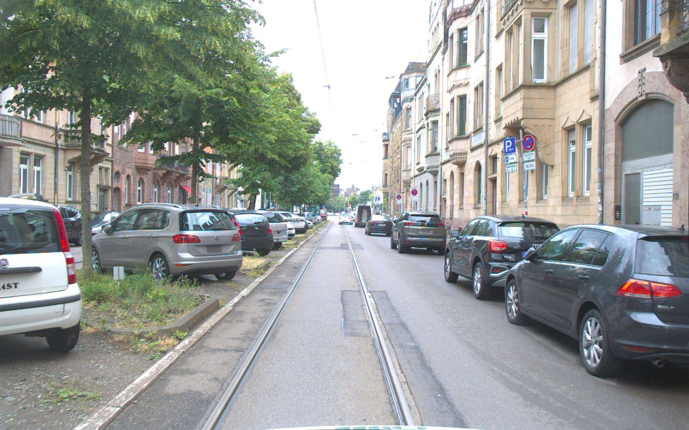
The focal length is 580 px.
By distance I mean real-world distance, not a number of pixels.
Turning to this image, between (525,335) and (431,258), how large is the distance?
477 inches

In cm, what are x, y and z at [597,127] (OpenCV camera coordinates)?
(666, -218, 1563)

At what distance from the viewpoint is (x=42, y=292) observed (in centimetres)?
525

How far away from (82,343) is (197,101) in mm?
11480

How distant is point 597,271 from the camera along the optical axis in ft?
19.6

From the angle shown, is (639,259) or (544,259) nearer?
(639,259)

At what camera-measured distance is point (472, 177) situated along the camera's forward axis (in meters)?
30.0

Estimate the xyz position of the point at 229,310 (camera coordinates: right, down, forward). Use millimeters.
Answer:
(-1786, 1397, 8567)

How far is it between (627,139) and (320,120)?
22.6m

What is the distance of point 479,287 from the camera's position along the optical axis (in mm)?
10722

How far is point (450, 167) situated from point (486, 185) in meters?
9.13

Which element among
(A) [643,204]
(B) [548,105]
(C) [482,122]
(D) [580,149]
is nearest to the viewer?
(A) [643,204]

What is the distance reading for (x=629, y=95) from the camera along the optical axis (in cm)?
1390

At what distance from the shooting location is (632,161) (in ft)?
45.9

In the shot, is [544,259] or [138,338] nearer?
[138,338]

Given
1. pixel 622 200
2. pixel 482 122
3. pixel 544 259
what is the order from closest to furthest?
1. pixel 544 259
2. pixel 622 200
3. pixel 482 122

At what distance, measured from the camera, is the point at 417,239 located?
71.8 feet

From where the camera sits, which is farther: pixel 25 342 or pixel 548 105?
pixel 548 105

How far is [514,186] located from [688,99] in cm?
1266

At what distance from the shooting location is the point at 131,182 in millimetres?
42300

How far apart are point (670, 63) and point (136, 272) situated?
10.3 metres

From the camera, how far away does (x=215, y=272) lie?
39.0ft

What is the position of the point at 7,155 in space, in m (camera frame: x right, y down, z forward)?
(-15.34, -2.40, 25.95)
